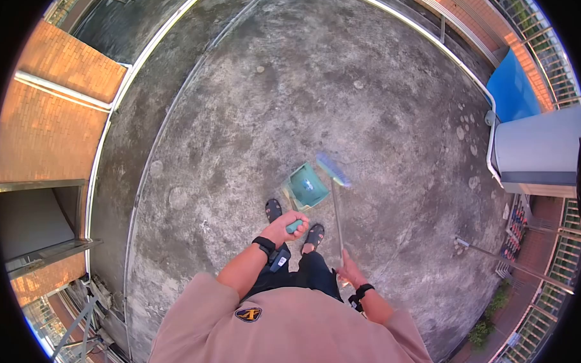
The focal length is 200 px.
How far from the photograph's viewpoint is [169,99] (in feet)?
4.248

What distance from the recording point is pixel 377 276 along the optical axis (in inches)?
47.94

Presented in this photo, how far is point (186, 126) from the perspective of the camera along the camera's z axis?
4.032 feet

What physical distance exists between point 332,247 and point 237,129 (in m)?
0.997

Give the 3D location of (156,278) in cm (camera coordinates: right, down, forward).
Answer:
(-115.3, 83.2, 124.5)

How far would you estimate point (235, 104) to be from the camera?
48.13 inches

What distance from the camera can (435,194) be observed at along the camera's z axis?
1185mm

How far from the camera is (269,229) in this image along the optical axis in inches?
19.71

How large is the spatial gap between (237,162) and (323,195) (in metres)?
0.594

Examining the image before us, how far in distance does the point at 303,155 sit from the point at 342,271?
0.803m

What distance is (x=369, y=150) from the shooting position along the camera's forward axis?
120.8 cm

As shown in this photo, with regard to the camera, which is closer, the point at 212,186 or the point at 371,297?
the point at 371,297

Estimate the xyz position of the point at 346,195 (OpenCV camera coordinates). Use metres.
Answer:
(0.361, 0.088, 1.221)

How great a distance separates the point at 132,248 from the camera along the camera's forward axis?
4.041ft

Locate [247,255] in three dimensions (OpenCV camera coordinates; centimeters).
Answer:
(-9.8, 17.1, 42.5)

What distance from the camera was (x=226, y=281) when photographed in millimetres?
355

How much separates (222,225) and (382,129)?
1.267 meters

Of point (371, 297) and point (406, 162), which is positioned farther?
point (406, 162)

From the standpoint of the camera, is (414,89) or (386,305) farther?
(414,89)

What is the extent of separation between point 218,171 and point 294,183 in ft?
1.680

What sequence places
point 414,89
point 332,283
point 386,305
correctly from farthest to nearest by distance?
1. point 414,89
2. point 332,283
3. point 386,305

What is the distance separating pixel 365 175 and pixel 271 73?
938 mm

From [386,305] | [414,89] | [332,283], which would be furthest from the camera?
[414,89]
